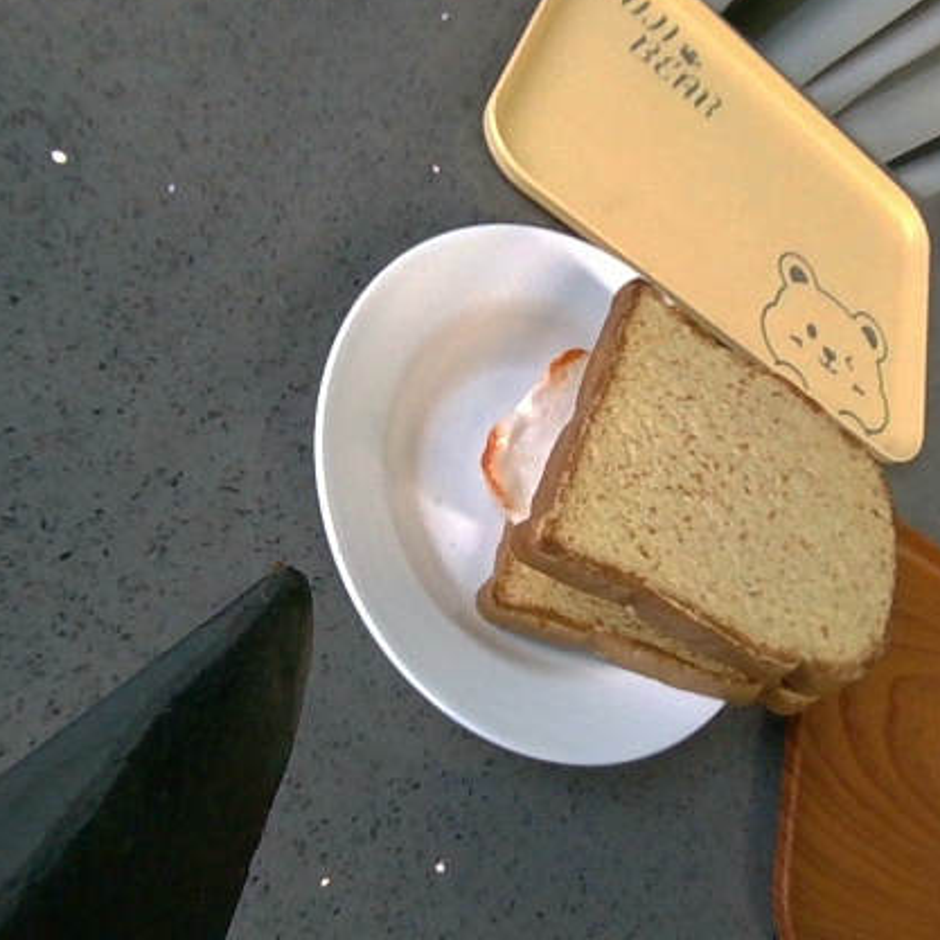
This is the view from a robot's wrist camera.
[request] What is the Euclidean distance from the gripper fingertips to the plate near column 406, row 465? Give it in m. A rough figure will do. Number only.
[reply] 0.22
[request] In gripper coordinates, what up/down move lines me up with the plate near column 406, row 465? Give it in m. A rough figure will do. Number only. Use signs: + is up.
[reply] -0.10
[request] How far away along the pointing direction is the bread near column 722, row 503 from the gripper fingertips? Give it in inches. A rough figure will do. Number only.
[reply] 7
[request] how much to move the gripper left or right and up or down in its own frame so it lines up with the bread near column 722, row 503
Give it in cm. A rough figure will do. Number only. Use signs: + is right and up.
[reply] (+4, -11)
